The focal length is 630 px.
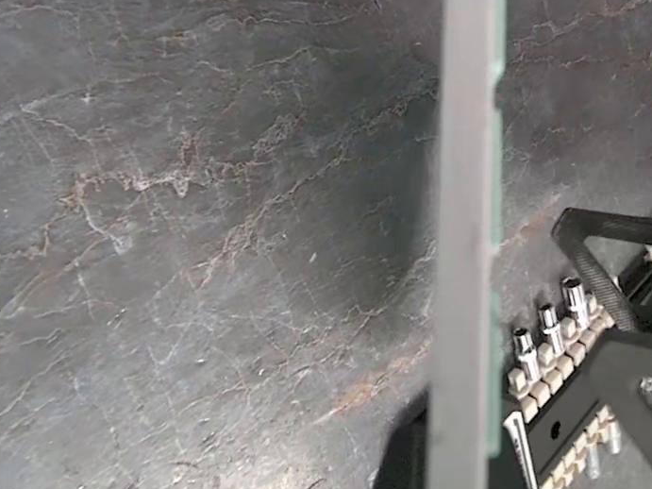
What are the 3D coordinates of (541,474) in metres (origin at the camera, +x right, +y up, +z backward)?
(0.124, -0.119, -0.371)

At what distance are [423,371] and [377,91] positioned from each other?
131 mm

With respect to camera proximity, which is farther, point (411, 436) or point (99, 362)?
point (99, 362)

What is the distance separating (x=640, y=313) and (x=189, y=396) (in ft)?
0.63

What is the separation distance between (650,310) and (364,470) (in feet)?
0.48

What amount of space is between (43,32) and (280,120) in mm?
85

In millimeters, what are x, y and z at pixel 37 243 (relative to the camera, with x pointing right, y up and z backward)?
(-85, 3, -217)

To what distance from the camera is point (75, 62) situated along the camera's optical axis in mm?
209

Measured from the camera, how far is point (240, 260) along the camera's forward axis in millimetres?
255

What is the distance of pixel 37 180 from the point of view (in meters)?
0.21

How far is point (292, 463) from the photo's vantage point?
0.29 m

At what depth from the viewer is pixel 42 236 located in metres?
0.22

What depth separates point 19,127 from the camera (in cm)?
20.7

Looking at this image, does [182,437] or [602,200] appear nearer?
[182,437]

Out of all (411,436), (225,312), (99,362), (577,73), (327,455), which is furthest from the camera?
(577,73)

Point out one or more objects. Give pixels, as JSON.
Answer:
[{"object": "keypad", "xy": [464, 50]}]

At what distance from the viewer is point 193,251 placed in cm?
24.5

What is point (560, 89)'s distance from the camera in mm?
349
